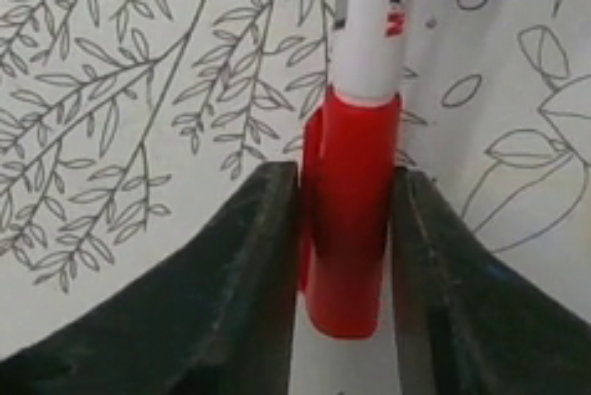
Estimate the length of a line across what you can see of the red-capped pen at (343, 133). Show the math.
True size ≈ 1.3 cm
Endpoints: (306, 129), (395, 139)
Apparent size = √((395 - 306)² + (139 - 129)²) = 90 px
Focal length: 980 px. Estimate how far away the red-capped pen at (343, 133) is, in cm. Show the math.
Distance = focal length · true size / apparent size = 980 · 1.3 / 90 = 14.2 cm
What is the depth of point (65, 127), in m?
0.166
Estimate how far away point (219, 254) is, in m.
0.104
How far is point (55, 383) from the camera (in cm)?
6.9
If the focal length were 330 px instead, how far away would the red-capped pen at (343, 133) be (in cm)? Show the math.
Distance = focal length · true size / apparent size = 330 · 1.3 / 90 = 4.8 cm
